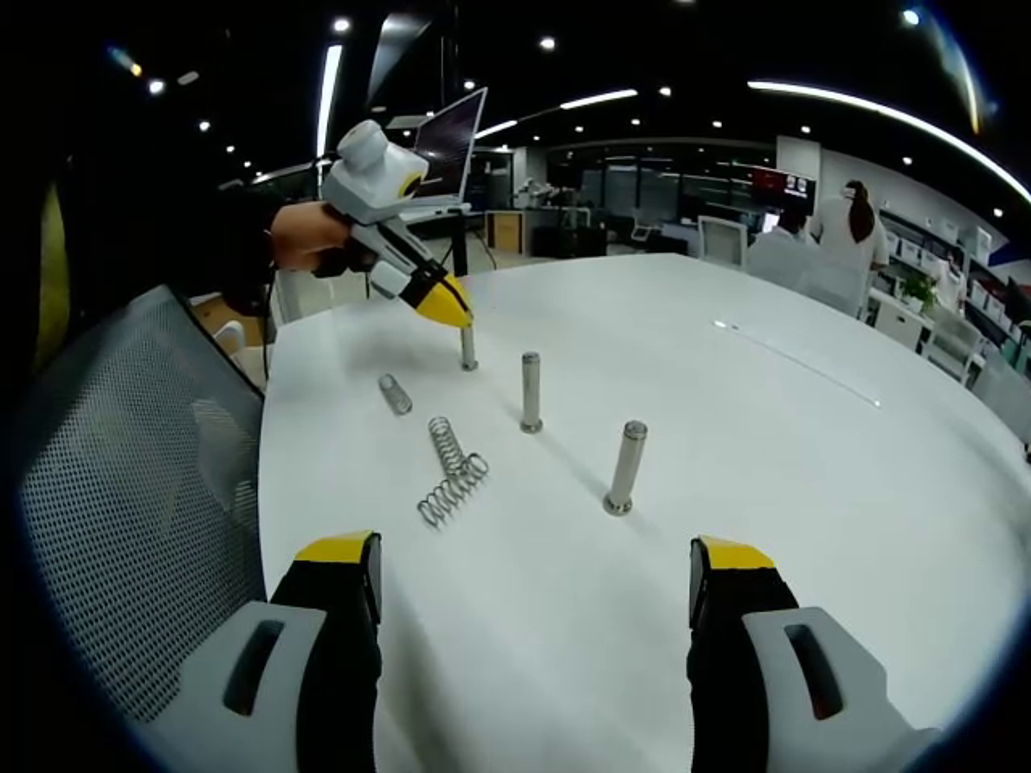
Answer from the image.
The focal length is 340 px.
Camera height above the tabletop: 157 millimeters
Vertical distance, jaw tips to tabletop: 38 millimeters
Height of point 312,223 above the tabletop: 163 millimeters
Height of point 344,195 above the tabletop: 180 millimeters
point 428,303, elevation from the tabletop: 78 millimeters
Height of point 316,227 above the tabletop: 158 millimeters
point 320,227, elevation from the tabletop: 158 millimeters
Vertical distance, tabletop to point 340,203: 174 millimeters
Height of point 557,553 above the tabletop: 0 millimeters
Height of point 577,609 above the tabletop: 0 millimeters
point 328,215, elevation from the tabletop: 166 millimeters
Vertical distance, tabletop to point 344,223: 156 millimeters
